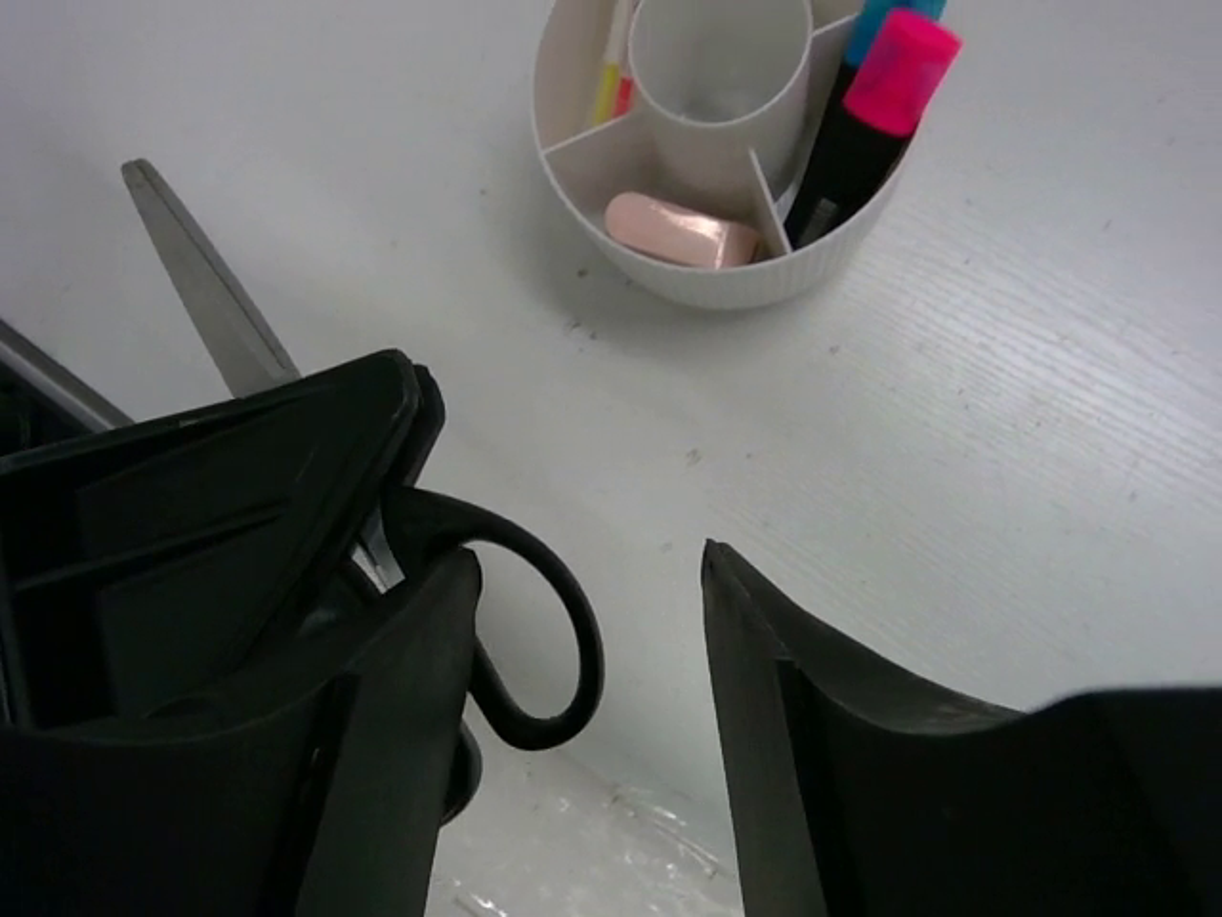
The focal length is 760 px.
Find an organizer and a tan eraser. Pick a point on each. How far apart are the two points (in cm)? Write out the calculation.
Organizer: pixel (592, 163), depth ≈ 29.9 cm
Tan eraser: pixel (663, 230), depth ≈ 30.5 cm
Difference in the image plane ≈ 3.8 cm
Depth difference = 30.5 − 29.9 = 0.6 cm
Distance = √(difference in the image plane² + depth difference²) = √(3.8² + 0.6²) = 3.8 cm
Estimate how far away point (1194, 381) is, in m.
0.325
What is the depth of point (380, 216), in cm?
40.2
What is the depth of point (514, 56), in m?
0.389
